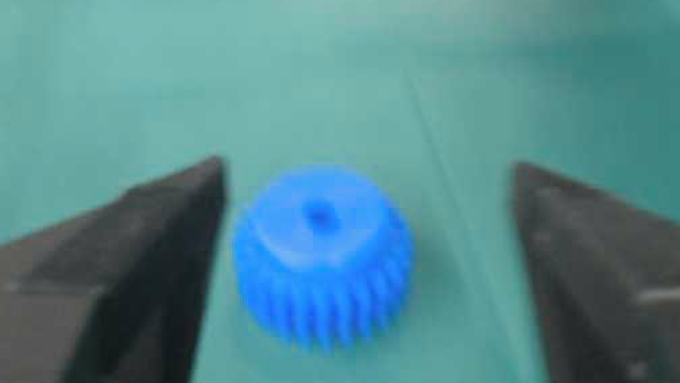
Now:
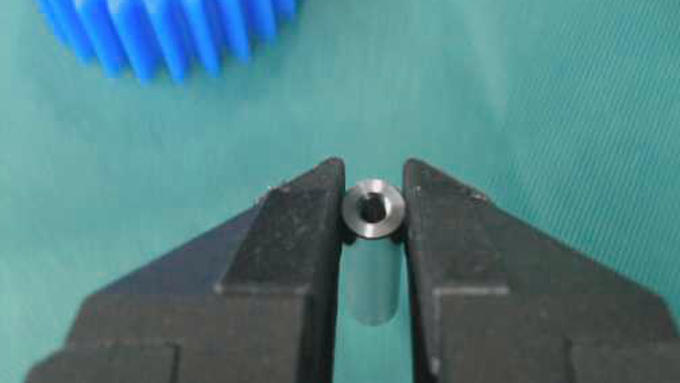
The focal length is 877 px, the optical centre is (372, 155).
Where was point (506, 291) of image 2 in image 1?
on the gripper
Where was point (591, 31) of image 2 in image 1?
hidden
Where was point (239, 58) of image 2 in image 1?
[366, 338]
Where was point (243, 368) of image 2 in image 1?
on the gripper
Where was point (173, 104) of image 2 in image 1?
[321, 362]
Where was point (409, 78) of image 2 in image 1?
[469, 360]
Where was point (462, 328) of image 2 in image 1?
on the gripper
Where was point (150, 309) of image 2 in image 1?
on the gripper
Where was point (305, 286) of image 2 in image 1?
on the gripper
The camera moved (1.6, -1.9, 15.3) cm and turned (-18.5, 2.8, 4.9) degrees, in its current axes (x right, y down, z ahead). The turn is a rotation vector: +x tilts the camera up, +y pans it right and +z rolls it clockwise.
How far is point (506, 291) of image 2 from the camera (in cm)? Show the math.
In image 1: it moves with the camera, so can't triangulate
Depth ≈ 9.7 cm
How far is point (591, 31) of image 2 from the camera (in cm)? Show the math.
In image 1: hidden, so can't triangulate
Depth ≈ 24.8 cm
